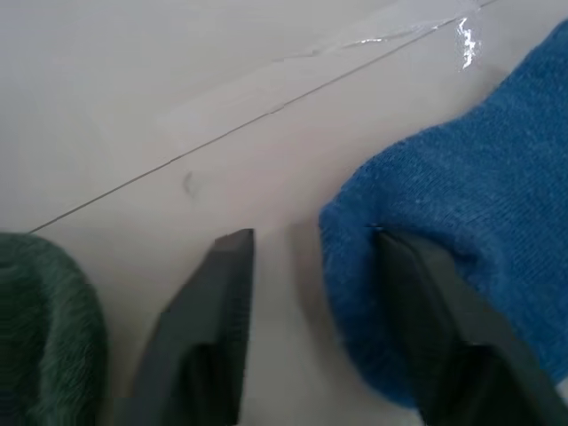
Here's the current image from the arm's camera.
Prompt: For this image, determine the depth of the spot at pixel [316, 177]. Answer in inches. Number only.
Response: 4.1

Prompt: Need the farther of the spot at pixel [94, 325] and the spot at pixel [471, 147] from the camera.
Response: spot at pixel [471, 147]

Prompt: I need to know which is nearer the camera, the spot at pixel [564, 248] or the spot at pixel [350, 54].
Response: spot at pixel [564, 248]

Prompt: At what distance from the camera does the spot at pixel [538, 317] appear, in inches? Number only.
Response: 3.4

